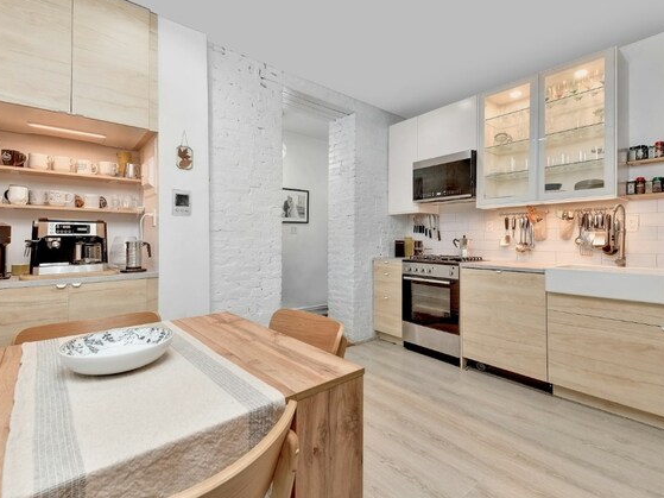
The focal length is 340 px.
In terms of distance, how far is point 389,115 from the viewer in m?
4.00

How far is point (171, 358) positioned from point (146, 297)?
1.42 metres

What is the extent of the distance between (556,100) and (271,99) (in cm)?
232

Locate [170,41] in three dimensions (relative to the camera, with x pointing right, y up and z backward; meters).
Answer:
(-1.13, 1.44, -2.33)

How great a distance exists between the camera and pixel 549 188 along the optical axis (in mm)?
2738

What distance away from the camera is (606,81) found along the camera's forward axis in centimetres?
241

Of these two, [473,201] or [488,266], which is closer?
[488,266]

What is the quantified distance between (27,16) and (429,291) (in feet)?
11.1

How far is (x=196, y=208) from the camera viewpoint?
2.46 meters

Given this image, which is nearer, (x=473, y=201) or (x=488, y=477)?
(x=488, y=477)

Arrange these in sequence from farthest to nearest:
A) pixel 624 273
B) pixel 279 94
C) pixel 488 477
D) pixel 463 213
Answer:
pixel 463 213 → pixel 279 94 → pixel 624 273 → pixel 488 477

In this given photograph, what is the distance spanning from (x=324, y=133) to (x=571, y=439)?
14.0 feet

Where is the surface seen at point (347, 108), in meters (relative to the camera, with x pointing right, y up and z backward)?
(0.16, 1.47, -3.56)

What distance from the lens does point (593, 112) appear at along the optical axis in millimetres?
2568

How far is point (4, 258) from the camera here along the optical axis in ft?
6.25

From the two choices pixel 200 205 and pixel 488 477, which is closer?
pixel 488 477

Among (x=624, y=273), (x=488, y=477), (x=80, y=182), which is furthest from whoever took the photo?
(x=80, y=182)

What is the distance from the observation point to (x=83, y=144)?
253 centimetres

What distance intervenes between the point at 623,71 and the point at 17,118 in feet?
13.3

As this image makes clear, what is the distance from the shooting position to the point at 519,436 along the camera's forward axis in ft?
6.39

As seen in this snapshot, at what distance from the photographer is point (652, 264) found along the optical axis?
96.2 inches

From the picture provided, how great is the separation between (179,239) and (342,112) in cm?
221

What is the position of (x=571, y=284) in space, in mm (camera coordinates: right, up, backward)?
(1599, -238, -2304)
